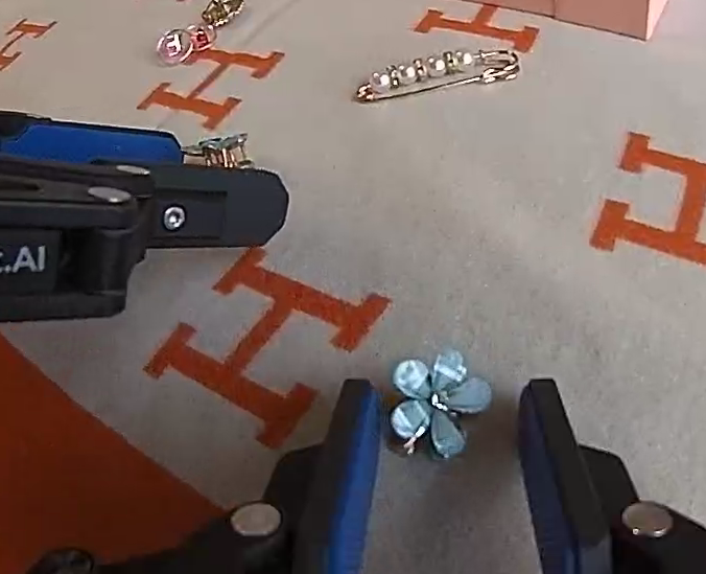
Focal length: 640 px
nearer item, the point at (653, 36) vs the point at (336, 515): the point at (336, 515)
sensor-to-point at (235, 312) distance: 16.4 centimetres
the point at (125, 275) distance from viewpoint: 9.9 centimetres
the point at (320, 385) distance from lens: 14.6 centimetres
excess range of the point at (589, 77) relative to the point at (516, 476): 6.5 centimetres
